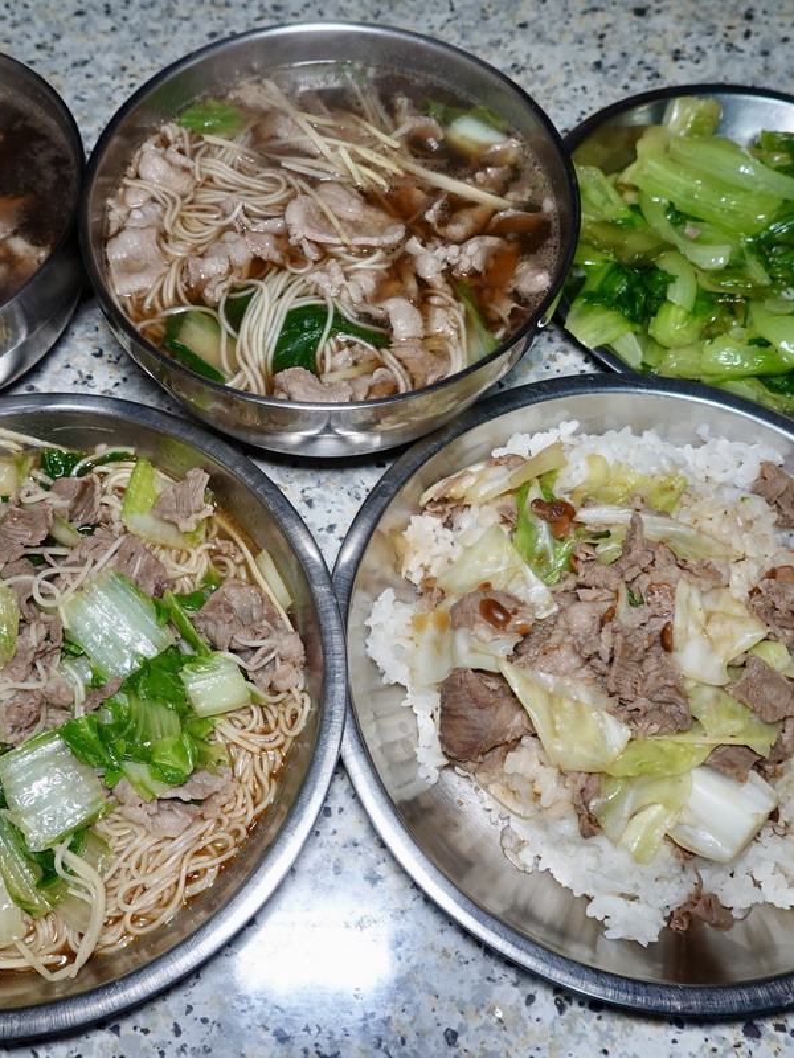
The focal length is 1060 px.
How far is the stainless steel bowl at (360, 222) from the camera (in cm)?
42.1
